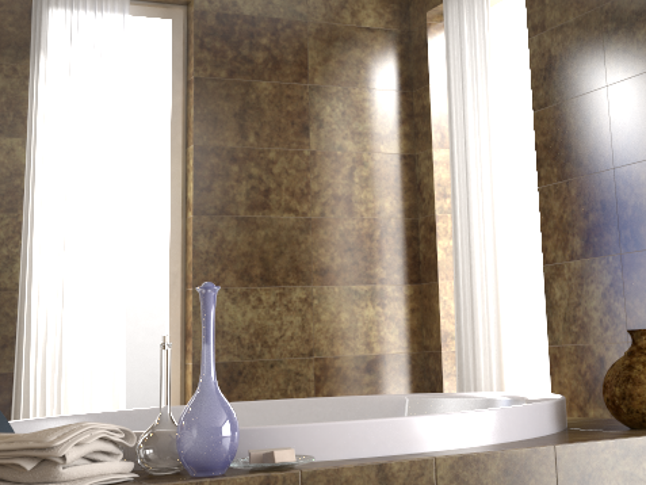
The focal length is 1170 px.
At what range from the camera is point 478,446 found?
304cm

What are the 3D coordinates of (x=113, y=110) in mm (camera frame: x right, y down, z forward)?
(-1029, -660, 5878)

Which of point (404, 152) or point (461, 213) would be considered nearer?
point (461, 213)

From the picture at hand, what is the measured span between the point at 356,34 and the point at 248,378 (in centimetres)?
193

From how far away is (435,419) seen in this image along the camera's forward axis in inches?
117

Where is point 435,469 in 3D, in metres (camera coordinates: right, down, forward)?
(0.27, 0.52, 2.82)

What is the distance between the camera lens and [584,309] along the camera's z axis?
5.07 metres

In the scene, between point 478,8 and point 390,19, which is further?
point 390,19

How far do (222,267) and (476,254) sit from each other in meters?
1.27

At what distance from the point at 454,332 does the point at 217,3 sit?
214 cm

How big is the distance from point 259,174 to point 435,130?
0.99 meters

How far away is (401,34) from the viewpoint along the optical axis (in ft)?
21.6

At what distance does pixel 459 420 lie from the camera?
3.01m

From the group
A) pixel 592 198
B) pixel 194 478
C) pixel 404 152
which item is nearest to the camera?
pixel 194 478

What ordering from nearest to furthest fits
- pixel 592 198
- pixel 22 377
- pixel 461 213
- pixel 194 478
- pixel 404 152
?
pixel 194 478
pixel 592 198
pixel 22 377
pixel 461 213
pixel 404 152

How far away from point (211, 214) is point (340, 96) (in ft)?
3.19

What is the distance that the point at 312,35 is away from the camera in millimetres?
6346

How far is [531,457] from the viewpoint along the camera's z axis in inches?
115

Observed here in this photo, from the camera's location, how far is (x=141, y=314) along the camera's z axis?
8.49m

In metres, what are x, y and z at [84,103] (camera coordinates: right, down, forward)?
(-1.16, -0.69, 5.83)

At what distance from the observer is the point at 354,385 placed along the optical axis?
20.5 ft

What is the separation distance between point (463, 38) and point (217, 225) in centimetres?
157

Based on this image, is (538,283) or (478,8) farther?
(538,283)
